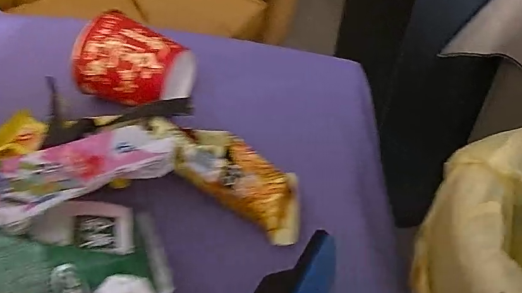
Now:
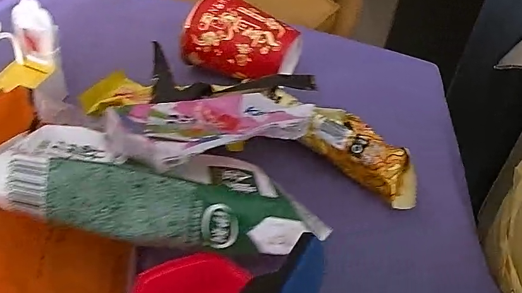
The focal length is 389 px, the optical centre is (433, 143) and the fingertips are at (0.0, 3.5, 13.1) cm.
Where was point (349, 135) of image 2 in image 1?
[222, 165]
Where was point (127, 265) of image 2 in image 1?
out of view
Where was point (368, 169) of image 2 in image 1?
[243, 202]
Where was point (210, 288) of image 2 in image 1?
out of view
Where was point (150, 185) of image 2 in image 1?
[7, 248]
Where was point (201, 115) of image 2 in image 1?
[70, 160]
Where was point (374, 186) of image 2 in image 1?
[254, 220]
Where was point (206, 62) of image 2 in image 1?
[98, 91]
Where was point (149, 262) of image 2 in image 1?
out of view
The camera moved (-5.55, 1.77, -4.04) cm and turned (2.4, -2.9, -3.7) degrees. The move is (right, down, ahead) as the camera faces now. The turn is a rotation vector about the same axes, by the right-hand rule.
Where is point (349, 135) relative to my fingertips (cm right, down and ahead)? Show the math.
Match in image 1: (222, 165)
Lens distortion: too large to triangulate
Depth ≈ 23.4 cm
Right of the camera = (x − centre x) × depth / focal length = (349 − 433) × 23.4 / 389 = -5.1 cm
Down from the camera = (y − centre y) × depth / focal length = (135 − 143) × 23.4 / 389 = -0.5 cm
Offset = (right, down, depth) − fingertips = (-5.1, -0.5, 23.4) − (0.0, 3.5, 13.1) = (-5.1, -4.0, 10.3) cm
Would the fingertips close on that exact spot? no
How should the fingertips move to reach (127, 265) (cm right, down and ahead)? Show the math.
Match in image 1: out of view, so can't triangulate
Depth ≈ 13.8 cm
Right of the camera ≈ -14.8 cm
Down from the camera ≈ 5.9 cm
Offset = (right, down, depth) − fingertips = (-14.8, 5.9, 13.8) − (0.0, 3.5, 13.1) = (-14.8, 2.4, 0.7) cm
Would the fingertips close on that exact spot? no
